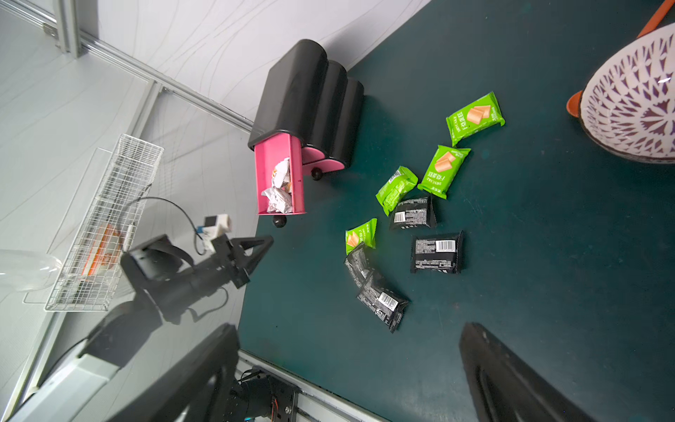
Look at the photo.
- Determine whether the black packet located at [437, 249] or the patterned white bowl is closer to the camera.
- The patterned white bowl.
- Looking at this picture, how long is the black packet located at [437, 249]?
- 7.2 centimetres.
